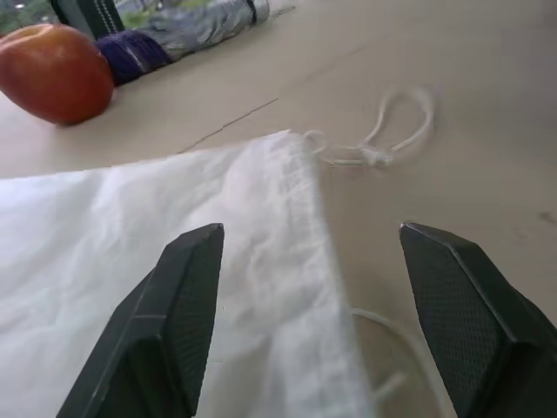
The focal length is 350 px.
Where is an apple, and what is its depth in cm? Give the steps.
Location: (55, 74)
Edge pixels: (57, 24), (57, 123)
Size in the image = 123 − 24 = 99 px
True size ≈ 8.0 cm
Distance = focal length × true size / size in the image = 350 × 8.0 / 99 = 28.3 cm
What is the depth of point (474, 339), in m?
0.065
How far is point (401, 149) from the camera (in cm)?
17.6
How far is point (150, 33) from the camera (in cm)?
36.1
